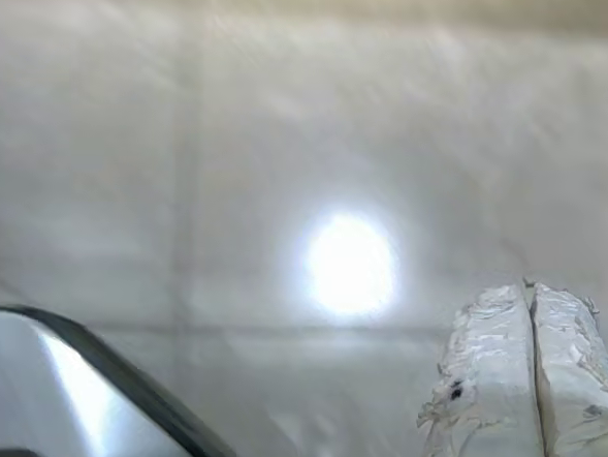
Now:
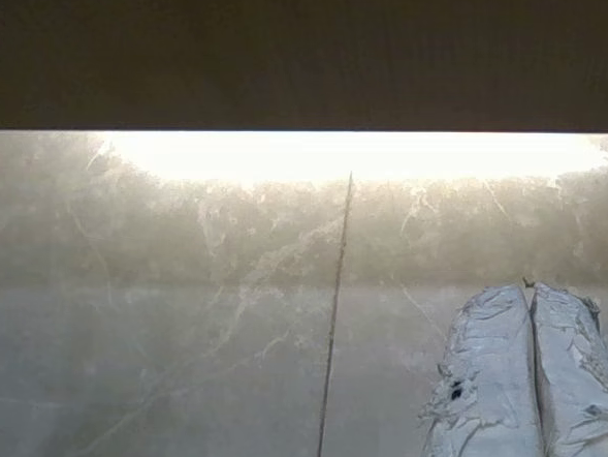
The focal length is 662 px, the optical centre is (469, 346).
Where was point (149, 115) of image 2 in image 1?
out of view
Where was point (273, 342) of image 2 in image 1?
[114, 77]
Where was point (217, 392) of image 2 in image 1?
[50, 138]
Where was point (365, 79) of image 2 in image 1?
out of view
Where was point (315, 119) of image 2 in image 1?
out of view
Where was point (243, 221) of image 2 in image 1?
out of view
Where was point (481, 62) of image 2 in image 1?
out of view
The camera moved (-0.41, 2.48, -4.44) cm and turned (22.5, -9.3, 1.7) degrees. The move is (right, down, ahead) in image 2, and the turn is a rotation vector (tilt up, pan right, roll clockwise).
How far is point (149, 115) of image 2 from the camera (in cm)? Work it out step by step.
Same point in image 1: out of view, so can't triangulate
Depth ≈ 63.3 cm
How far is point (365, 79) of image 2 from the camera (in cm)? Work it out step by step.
Same point in image 1: out of view, so can't triangulate
Depth ≈ 59.7 cm
